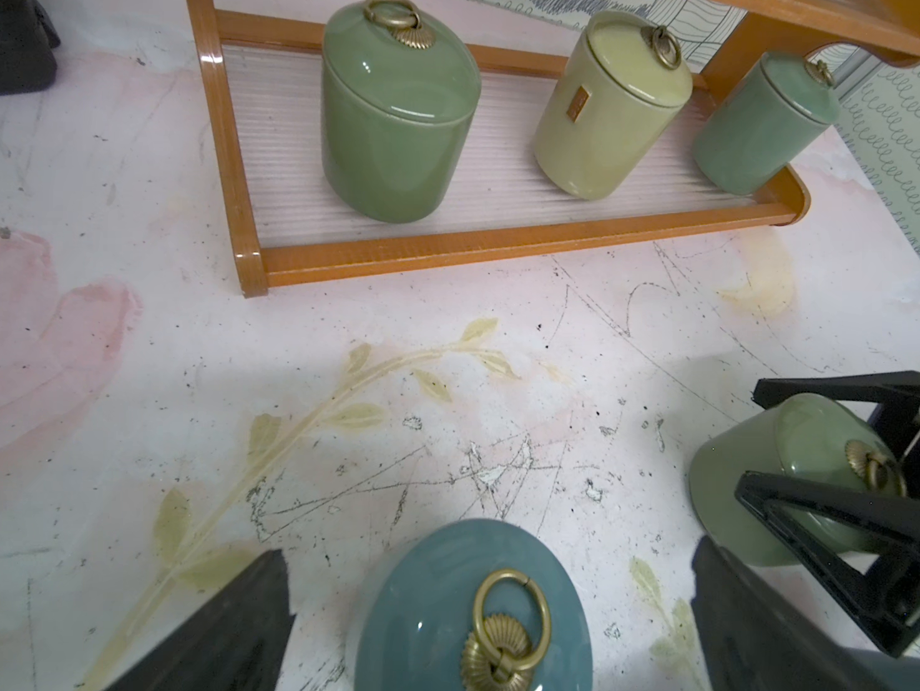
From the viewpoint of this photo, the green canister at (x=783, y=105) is 332 mm away.
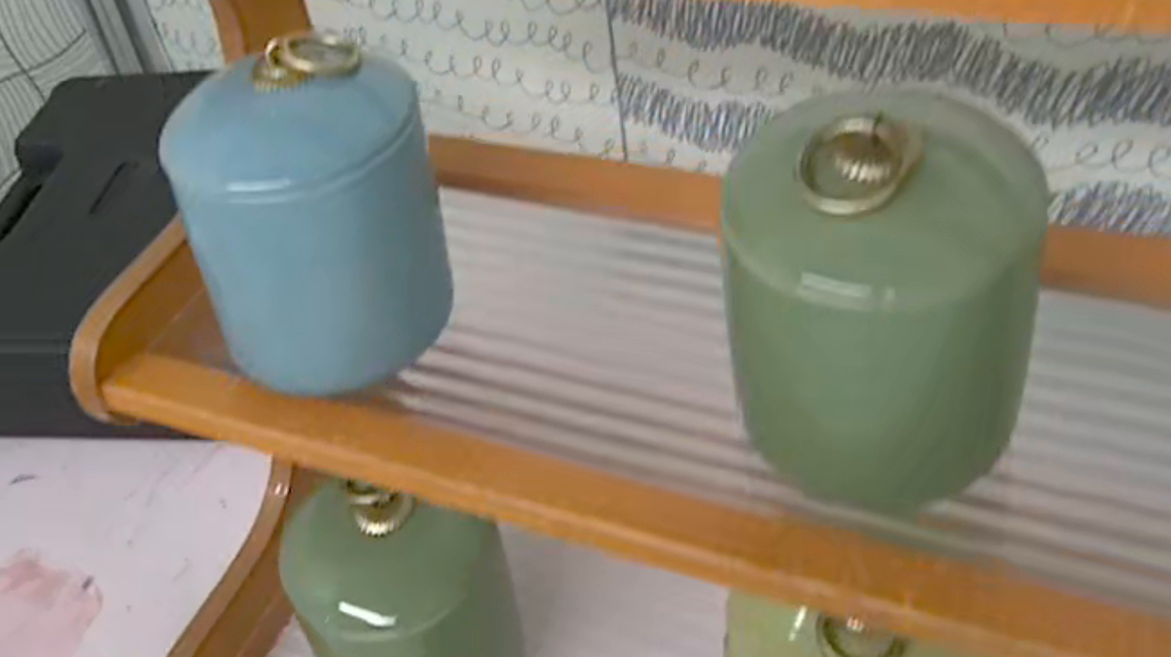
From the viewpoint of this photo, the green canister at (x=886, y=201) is 267 mm away.
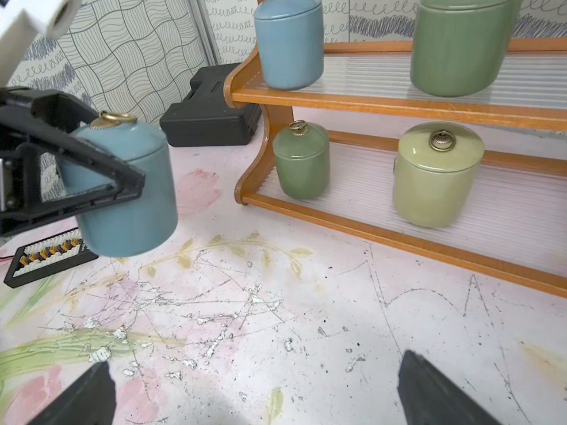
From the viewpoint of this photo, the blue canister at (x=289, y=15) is 298 mm away.
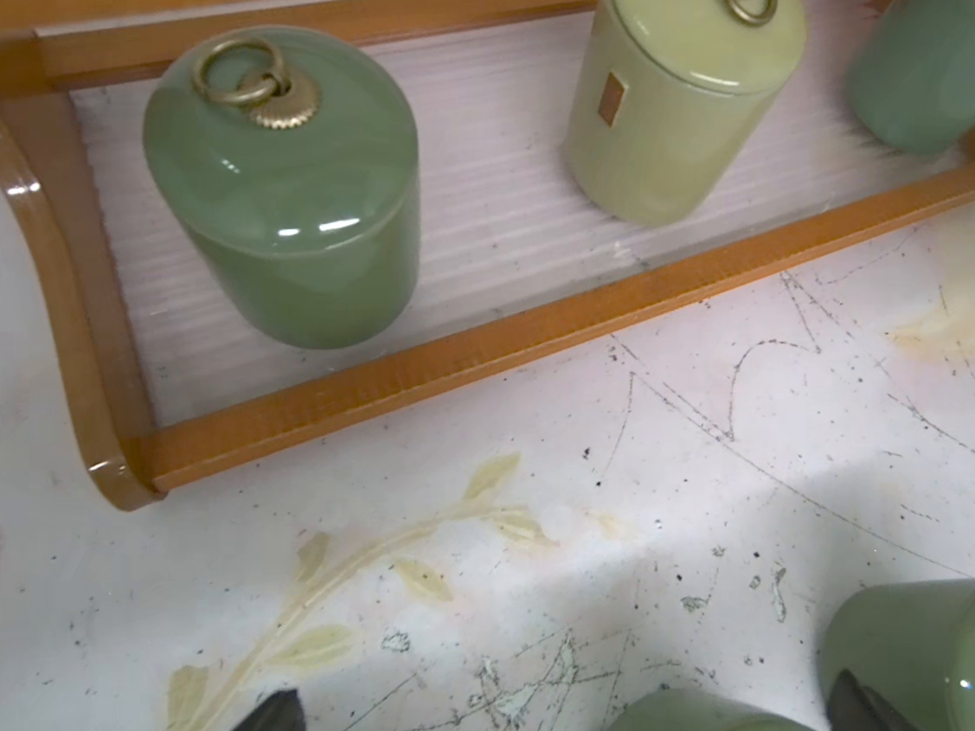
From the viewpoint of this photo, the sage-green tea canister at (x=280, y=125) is 160 mm away.
